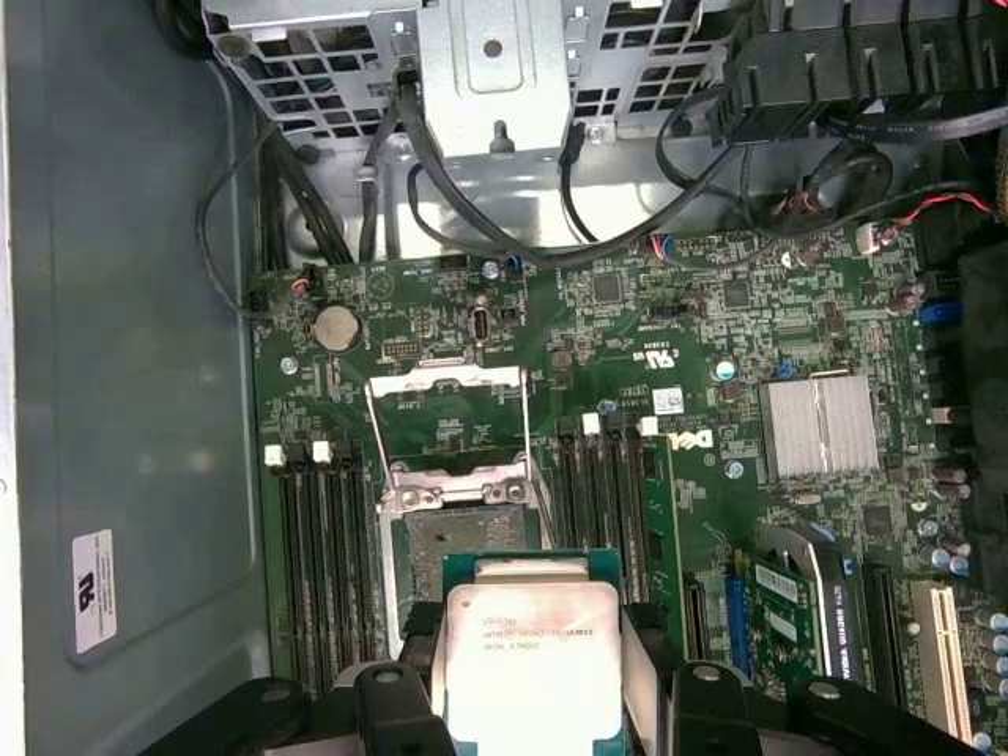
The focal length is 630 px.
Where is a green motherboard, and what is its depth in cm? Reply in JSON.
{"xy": [646, 361], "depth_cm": 28.0}
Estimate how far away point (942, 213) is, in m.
0.263
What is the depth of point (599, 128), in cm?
29.9
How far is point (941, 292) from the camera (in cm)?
27.0
